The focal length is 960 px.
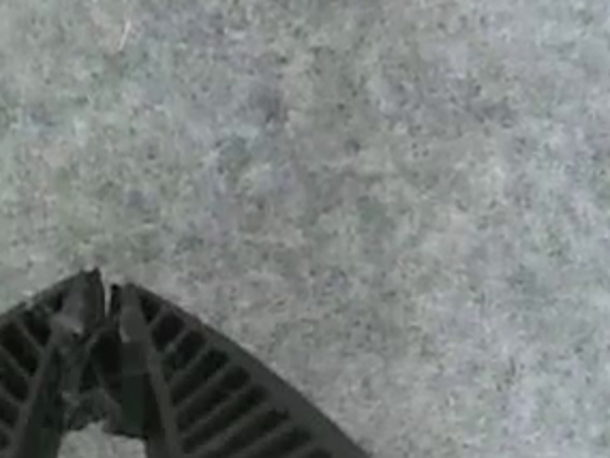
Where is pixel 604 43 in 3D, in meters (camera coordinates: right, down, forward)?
(0.054, -0.034, 0.184)

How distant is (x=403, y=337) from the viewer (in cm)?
16.7

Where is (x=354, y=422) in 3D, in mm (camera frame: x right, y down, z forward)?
(8, 31, 163)

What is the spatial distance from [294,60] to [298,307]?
41 mm

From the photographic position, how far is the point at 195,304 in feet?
0.506

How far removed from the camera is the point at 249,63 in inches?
6.28

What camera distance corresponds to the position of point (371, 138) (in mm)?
167

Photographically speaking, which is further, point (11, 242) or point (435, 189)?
point (435, 189)

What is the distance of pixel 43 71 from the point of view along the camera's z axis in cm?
14.7

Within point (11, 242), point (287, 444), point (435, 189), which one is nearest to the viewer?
point (287, 444)

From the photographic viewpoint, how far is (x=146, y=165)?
0.500ft

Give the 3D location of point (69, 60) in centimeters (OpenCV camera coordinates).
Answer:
(-3.7, -2.7, 14.9)

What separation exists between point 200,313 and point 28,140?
39 mm

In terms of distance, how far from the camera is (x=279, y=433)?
0.104 meters

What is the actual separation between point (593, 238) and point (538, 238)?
0.036ft

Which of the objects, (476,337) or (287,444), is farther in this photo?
(476,337)

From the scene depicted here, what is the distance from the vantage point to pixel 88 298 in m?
0.128

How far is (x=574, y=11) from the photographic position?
18.2cm

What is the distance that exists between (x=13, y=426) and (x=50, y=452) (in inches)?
0.39

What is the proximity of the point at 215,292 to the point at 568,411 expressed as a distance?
0.066 m

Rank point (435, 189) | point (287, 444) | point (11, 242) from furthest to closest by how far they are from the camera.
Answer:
point (435, 189) > point (11, 242) > point (287, 444)

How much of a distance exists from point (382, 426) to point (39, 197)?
6.7cm

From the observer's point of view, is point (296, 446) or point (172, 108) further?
point (172, 108)
